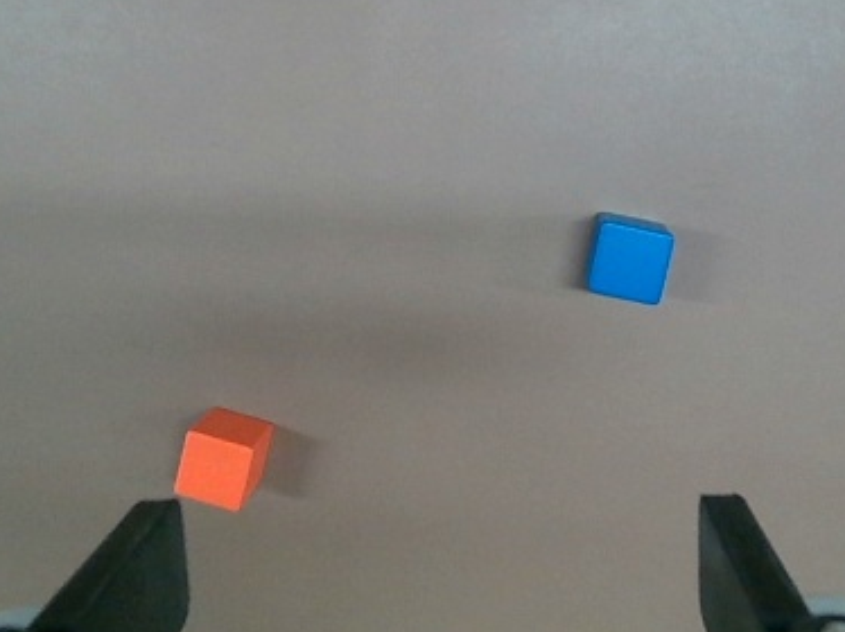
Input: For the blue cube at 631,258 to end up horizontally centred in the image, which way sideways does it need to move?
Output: Left
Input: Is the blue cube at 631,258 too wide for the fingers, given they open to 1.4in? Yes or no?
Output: Yes
